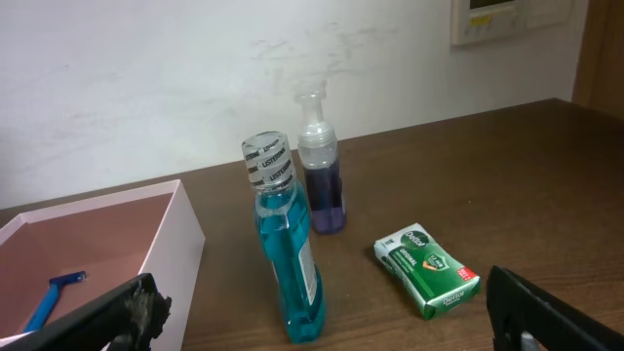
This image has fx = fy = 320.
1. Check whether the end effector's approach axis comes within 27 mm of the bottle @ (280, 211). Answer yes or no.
No.
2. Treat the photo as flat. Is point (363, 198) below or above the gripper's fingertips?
Above.
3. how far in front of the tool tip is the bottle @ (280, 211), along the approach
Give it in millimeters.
111 mm.
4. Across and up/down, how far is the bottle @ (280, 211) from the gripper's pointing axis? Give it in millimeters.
Left: 20 mm, down: 39 mm.
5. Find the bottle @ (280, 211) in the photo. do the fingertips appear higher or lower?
Lower.
